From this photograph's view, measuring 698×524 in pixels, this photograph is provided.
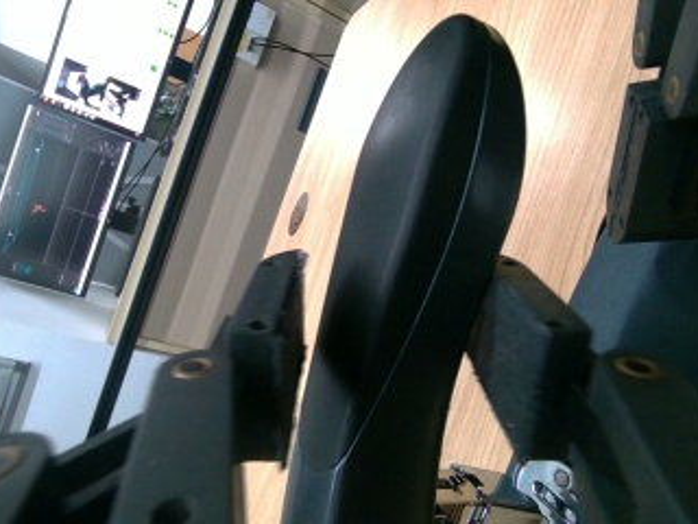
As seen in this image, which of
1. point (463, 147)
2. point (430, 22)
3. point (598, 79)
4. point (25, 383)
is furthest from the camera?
point (25, 383)

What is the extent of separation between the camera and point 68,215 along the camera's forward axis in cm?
173.6

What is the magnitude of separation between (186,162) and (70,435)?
902 millimetres

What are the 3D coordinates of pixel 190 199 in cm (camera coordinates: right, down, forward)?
(-50.1, -19.7, 148.4)

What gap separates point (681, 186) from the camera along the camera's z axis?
0.106 meters

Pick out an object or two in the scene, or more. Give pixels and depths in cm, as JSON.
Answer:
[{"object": "lit monitor", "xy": [107, 57], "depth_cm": 168.4}]

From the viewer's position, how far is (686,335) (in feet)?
0.399

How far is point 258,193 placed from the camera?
5.168 ft

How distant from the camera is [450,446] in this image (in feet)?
0.672

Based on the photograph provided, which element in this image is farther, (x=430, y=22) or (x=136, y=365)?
(x=136, y=365)

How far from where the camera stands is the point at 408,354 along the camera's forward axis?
3.18 inches

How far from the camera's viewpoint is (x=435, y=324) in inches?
3.17

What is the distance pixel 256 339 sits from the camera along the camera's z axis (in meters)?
0.072

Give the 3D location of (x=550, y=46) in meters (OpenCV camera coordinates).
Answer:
(0.095, -0.101, 0.224)

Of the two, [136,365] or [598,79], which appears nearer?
[598,79]

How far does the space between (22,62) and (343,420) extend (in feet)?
8.683

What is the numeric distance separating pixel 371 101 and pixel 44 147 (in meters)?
1.716

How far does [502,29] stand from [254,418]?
26.3 centimetres
